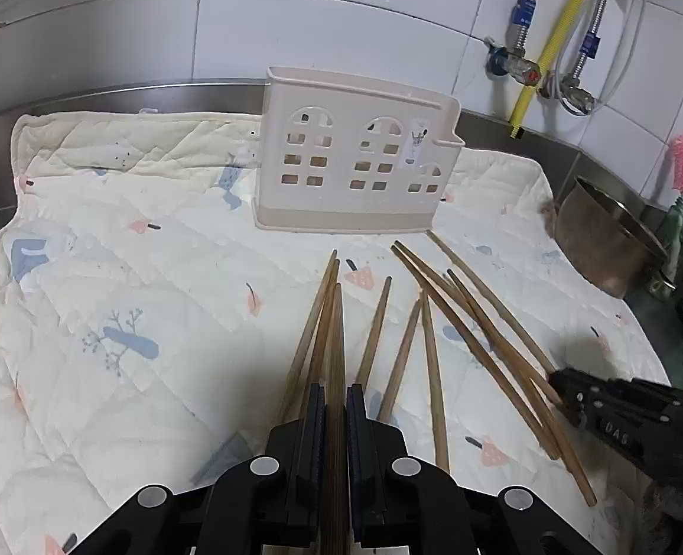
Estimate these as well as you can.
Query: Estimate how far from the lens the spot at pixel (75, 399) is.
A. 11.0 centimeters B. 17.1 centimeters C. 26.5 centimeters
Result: B
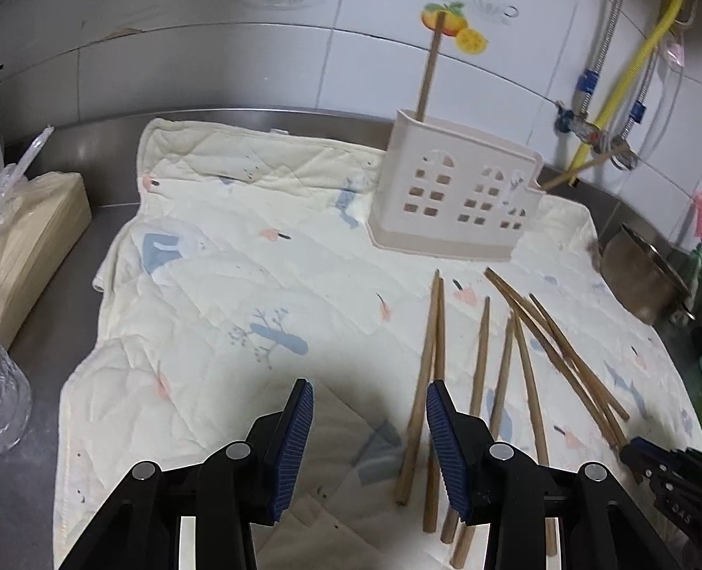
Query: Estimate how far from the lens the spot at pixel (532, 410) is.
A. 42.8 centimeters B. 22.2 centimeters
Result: B
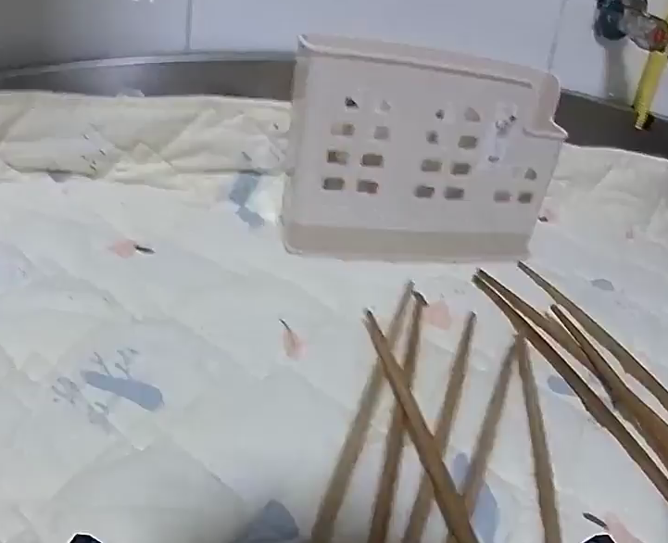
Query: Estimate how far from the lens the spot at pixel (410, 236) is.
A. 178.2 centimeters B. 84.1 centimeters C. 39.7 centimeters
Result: C
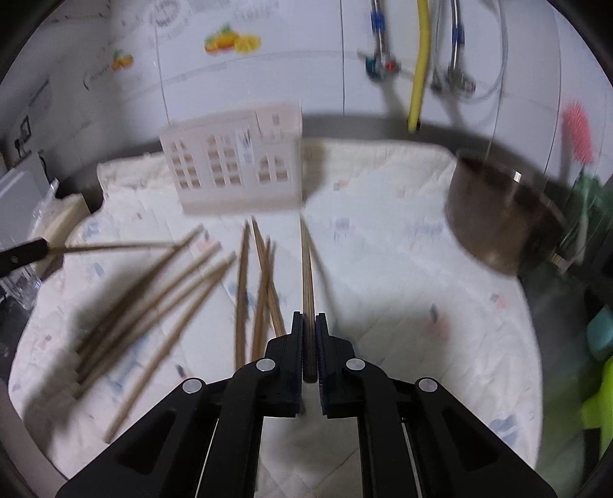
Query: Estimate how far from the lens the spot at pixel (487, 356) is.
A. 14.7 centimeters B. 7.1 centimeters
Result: A
